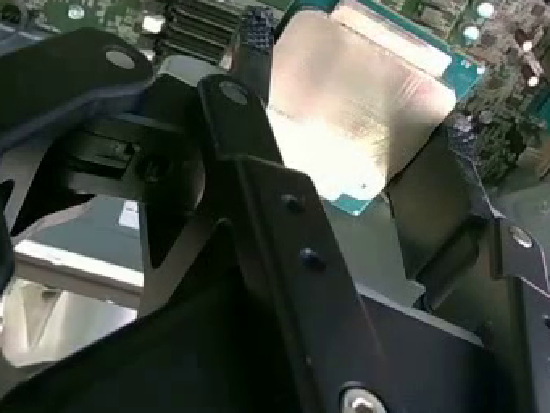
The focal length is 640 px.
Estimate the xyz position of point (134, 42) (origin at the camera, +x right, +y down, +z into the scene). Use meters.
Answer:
(-0.072, -0.084, 0.323)

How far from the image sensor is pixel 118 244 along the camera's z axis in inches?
9.49

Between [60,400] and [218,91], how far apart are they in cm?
6.0

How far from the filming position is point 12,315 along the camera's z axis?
1.442 feet

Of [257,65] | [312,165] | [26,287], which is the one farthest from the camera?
[26,287]

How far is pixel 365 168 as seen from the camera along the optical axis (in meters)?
0.150

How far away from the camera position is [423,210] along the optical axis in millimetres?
139

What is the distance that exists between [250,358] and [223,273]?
0.014 meters

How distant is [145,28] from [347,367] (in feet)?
0.896

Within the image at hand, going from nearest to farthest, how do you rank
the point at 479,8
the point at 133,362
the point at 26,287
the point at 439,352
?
the point at 133,362 < the point at 439,352 < the point at 479,8 < the point at 26,287

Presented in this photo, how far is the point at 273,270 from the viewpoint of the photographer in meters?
0.075

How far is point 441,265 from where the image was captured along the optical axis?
4.95 inches

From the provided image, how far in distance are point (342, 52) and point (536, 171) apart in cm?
24.5

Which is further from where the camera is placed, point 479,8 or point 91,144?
point 479,8

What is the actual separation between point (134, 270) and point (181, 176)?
13.2 cm

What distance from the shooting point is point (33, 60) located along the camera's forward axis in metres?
0.093

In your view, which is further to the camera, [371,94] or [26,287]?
[26,287]

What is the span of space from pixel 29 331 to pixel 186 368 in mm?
390

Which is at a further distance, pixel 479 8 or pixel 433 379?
pixel 479 8

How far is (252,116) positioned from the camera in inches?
4.11

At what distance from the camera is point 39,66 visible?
0.304 ft

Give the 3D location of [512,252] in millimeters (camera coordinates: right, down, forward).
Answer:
(42, 8, 112)

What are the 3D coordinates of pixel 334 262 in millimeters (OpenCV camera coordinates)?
(7, 7, 81)
